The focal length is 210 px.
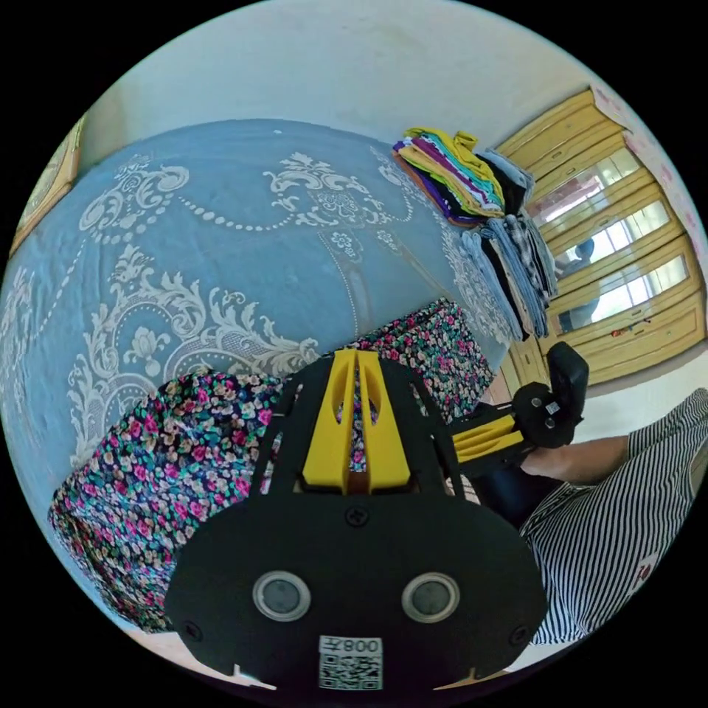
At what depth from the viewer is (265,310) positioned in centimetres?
23.2

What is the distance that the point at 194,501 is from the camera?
13.4 centimetres

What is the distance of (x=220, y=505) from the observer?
14.8cm

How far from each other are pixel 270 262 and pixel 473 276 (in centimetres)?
55.0

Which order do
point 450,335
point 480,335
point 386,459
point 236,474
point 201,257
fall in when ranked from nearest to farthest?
1. point 386,459
2. point 236,474
3. point 201,257
4. point 450,335
5. point 480,335

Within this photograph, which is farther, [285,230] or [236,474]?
[285,230]

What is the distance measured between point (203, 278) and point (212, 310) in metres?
0.048

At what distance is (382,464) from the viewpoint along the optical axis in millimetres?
66

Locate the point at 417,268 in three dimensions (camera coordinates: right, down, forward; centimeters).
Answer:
(12.5, -19.3, 39.5)

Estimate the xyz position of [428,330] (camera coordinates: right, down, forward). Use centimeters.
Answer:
(11.4, -5.0, 31.7)

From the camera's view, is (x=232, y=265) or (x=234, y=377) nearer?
(x=234, y=377)

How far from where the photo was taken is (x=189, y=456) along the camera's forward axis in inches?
5.39

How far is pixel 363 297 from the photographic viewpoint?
309mm

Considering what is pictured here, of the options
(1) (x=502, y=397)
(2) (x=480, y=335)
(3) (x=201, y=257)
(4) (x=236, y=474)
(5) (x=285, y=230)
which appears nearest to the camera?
(4) (x=236, y=474)

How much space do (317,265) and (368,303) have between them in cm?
9.6

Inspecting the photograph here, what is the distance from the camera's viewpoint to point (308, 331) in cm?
25.4

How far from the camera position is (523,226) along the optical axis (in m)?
0.485

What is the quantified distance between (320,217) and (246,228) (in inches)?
5.15

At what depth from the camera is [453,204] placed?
1.670ft

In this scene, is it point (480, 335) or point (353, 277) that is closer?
point (353, 277)

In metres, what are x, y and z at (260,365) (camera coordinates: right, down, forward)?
(-0.108, 0.004, 0.216)

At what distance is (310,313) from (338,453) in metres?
0.221

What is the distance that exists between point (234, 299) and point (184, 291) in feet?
0.211
